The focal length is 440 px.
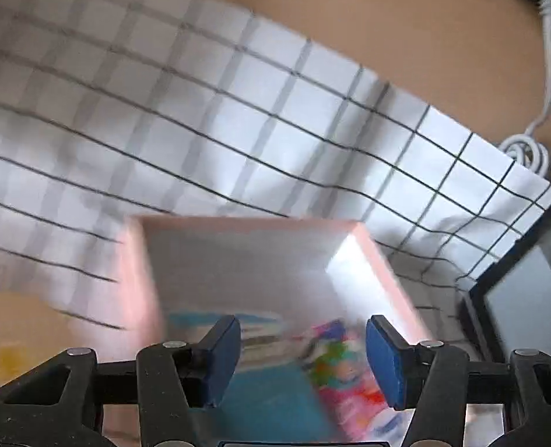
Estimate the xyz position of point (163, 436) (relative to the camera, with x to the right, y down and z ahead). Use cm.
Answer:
(-1.9, 3.5, 6.5)

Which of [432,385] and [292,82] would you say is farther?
[292,82]

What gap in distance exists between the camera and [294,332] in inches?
13.77

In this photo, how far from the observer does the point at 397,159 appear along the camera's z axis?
38.5cm

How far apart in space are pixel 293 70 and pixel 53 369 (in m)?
0.288

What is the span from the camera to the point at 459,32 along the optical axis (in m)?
0.304

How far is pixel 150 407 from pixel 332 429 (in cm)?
23.3

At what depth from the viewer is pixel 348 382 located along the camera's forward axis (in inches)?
12.07

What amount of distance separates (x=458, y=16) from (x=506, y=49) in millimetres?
53

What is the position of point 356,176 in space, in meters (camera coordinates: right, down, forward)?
(0.073, -0.043, 0.393)

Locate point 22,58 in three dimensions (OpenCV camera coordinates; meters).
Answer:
(-0.203, -0.131, 0.289)

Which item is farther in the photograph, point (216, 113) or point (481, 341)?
point (481, 341)

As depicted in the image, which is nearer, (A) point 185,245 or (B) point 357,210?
(A) point 185,245

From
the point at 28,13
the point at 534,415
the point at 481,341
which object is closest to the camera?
the point at 534,415

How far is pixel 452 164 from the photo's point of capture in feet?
1.216

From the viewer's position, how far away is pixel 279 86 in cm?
32.6

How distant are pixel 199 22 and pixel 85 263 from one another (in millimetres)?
203

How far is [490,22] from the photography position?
293 millimetres

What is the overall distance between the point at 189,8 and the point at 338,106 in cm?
13.9

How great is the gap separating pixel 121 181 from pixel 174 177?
42 mm

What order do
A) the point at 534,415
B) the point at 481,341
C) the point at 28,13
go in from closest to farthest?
the point at 534,415
the point at 28,13
the point at 481,341

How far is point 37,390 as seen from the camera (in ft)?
0.252

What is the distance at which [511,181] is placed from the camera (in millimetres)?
352
